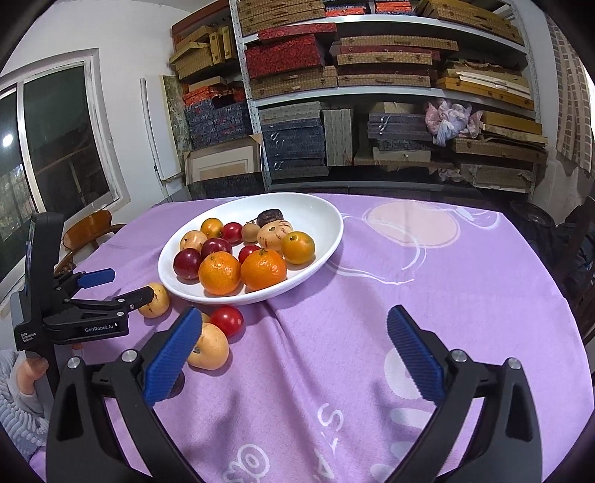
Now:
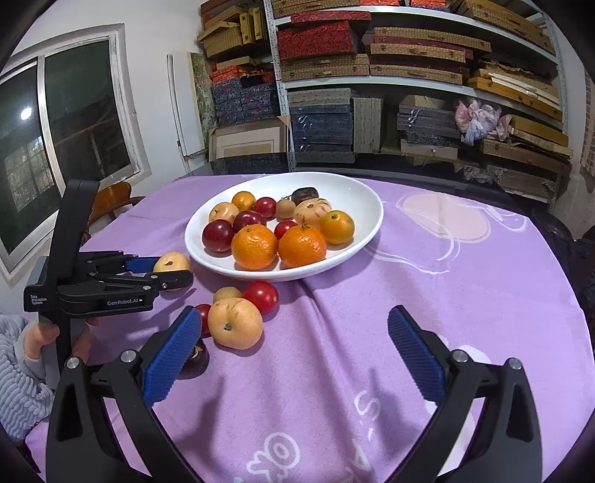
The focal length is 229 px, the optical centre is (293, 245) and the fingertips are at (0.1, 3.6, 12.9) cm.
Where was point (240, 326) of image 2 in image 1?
[206, 349]
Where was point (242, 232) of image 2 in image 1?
[207, 260]
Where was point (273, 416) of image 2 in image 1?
[242, 429]
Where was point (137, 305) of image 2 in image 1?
[113, 330]
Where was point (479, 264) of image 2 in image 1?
[447, 269]
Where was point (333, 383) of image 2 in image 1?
[294, 398]
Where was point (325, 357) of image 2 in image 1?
[286, 373]
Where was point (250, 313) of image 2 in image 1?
[215, 337]
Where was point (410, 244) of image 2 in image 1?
[373, 257]
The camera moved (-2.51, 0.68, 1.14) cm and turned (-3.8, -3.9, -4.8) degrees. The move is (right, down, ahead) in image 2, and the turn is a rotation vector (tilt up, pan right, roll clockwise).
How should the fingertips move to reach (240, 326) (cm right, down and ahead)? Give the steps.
Match in image 1: (206, 349)
Lens distortion: too large to triangulate
Depth by eye ~ 15.7 cm
Right of the camera ~ -4.0 cm
Down from the camera ~ 6.0 cm
Offset = (right, down, depth) - fingertips = (-4.0, 6.0, 15.7) - (0.1, 3.6, 12.9) = (-4.1, 2.4, 2.8) cm
Between the fingers? no
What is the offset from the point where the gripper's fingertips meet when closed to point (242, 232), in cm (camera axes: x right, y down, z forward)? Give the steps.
Match in image 1: (207, 260)
Lens distortion: too large to triangulate
Depth by eye ~ 22.6 cm
Right of the camera ~ -5.2 cm
Down from the camera ~ -1.3 cm
Offset = (right, down, depth) - fingertips = (-5.2, -1.3, 22.6) - (0.1, 3.6, 12.9) = (-5.3, -4.9, 9.7) cm
Between the fingers? no
